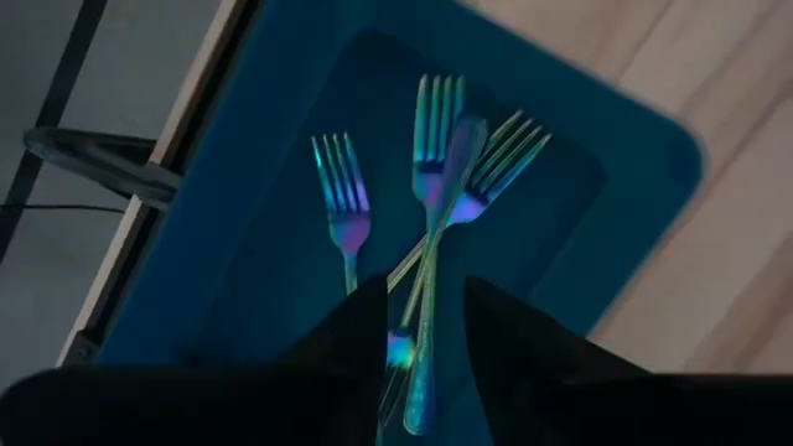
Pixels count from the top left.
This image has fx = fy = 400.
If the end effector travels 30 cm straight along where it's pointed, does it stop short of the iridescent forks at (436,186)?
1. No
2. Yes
1. No
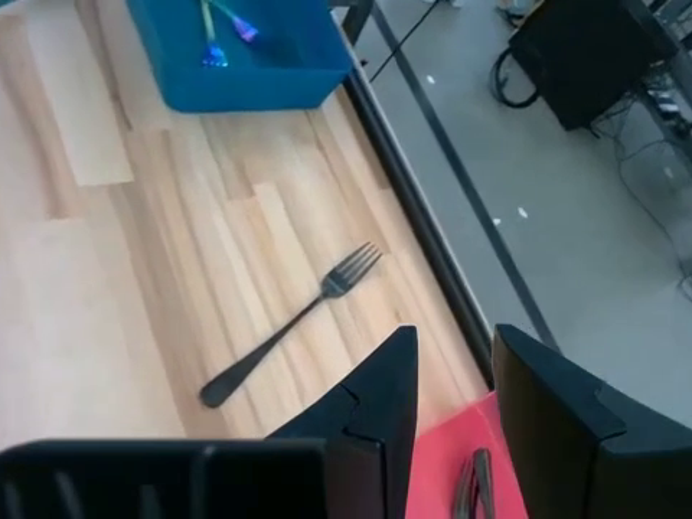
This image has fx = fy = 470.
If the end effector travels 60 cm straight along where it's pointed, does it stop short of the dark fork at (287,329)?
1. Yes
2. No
2. No
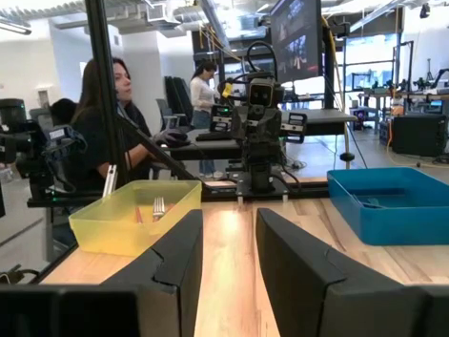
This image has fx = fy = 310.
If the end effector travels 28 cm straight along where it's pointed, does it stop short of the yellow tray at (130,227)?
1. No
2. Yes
2. Yes
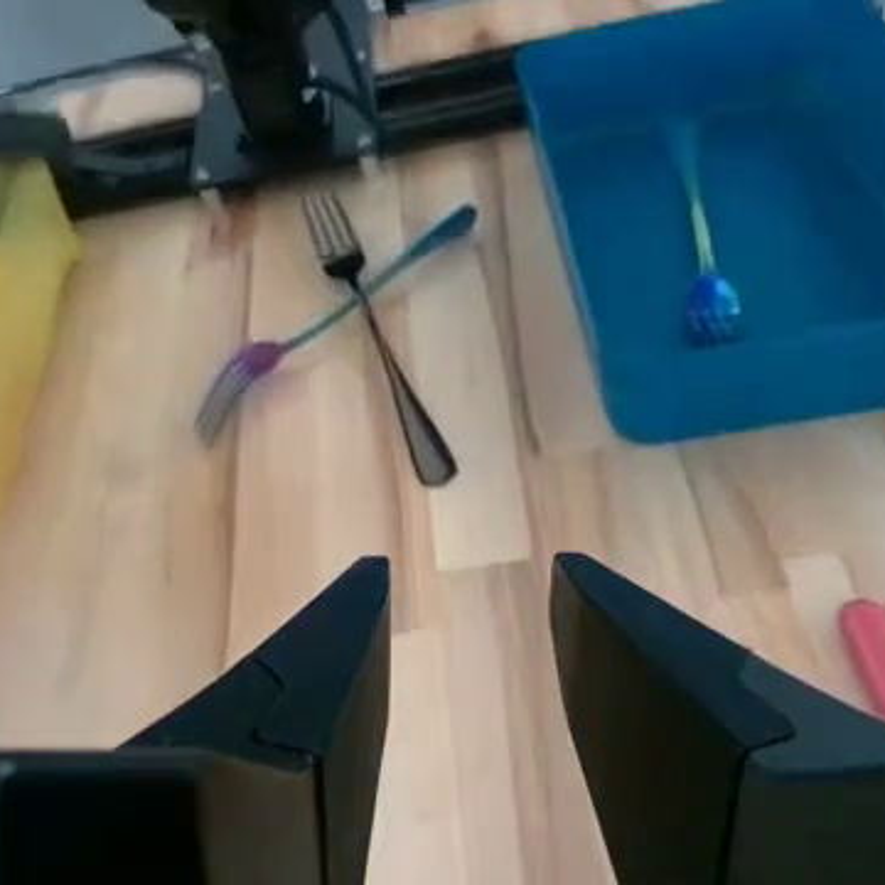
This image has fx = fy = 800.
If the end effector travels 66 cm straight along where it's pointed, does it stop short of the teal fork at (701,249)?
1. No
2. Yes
1. No
